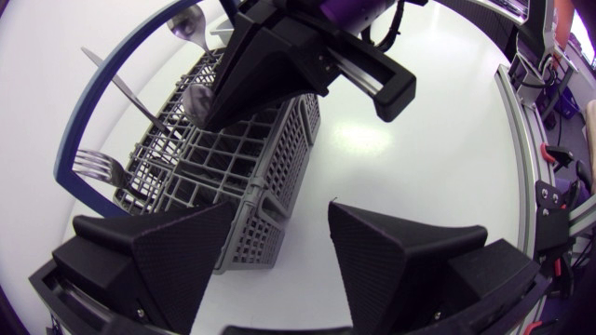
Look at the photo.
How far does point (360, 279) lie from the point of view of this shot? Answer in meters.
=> 0.065 m
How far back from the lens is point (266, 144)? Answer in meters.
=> 0.146 m
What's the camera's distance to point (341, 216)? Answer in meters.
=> 0.090 m
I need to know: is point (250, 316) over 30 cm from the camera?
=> no
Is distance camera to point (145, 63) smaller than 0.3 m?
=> no
